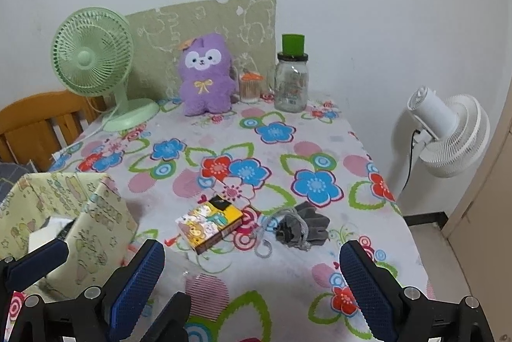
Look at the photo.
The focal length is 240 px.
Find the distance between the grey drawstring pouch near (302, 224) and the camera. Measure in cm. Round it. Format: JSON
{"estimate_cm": 26}

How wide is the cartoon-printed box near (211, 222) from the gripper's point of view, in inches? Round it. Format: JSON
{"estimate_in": 3}

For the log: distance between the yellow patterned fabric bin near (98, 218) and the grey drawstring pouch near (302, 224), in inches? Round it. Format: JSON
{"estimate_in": 9}

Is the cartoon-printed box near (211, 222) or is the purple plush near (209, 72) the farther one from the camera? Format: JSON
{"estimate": "purple plush"}

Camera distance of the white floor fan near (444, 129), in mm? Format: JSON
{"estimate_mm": 516}

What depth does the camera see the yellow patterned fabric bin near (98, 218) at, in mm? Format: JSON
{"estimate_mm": 214}

